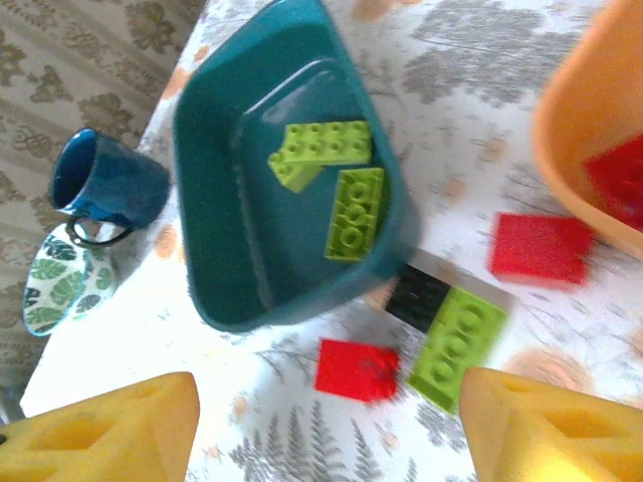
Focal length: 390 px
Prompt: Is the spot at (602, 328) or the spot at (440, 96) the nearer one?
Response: the spot at (602, 328)

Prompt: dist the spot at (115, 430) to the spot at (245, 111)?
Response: ~0.355 m

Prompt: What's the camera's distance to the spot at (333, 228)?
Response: ~0.268 m

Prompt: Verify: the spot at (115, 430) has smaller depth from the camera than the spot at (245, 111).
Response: yes

